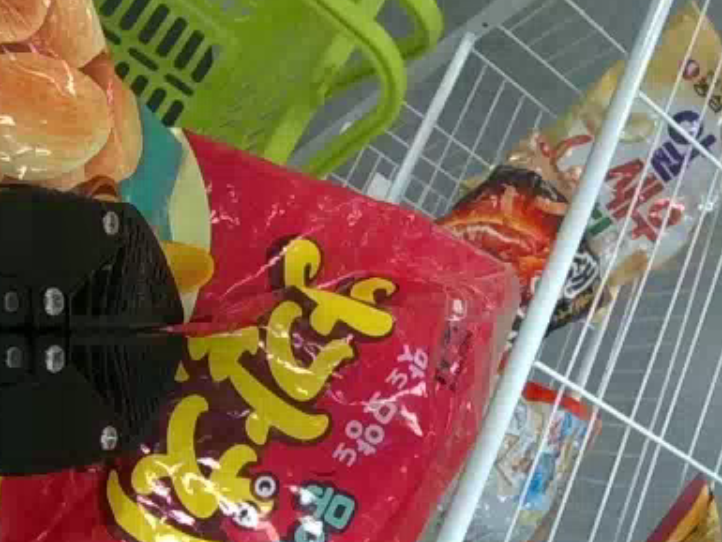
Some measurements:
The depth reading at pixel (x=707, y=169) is 23 inches.
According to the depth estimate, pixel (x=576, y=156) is 25 inches from the camera.
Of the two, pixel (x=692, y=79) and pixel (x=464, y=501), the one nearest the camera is pixel (x=464, y=501).
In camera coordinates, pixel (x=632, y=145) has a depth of 24 inches.
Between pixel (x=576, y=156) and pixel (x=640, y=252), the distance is 4 inches.
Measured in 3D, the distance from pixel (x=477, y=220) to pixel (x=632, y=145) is 6 inches.
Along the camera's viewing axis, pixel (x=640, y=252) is 25 inches out.
